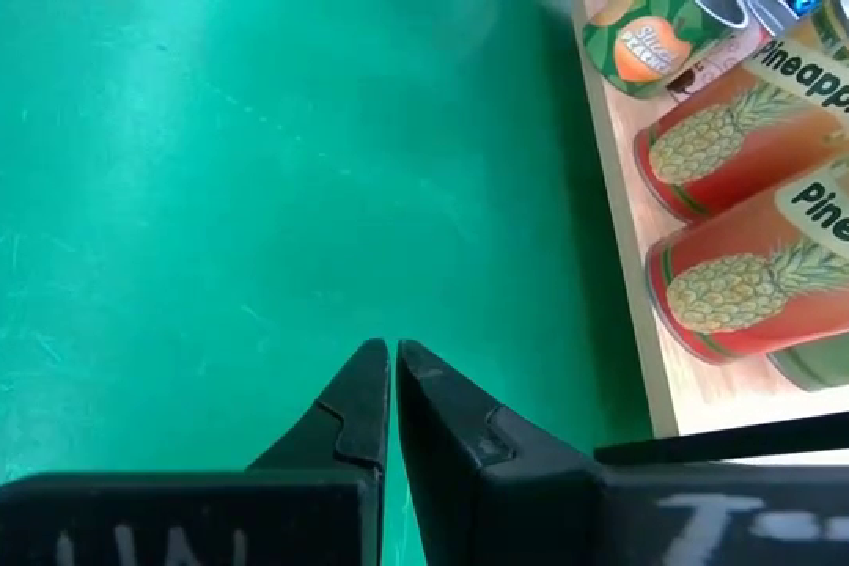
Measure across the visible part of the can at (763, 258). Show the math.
True size ~ 6.0 cm
Edge pixels: (748, 200), (786, 346)
Apparent size = sqrt((786 - 748)**2 + (346 - 200)**2) = 151 px
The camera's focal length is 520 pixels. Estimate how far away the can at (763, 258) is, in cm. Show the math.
Distance from the camera = focal length * true size / apparent size = 520 * 6.0 / 151 = 20.7 cm
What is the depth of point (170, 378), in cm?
17.8
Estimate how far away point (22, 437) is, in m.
0.154
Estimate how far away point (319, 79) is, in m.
0.269
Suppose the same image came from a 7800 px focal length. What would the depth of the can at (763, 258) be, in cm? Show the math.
Distance from the camera = focal length * true size / apparent size = 7800 * 6.0 / 151 = 309.9 cm
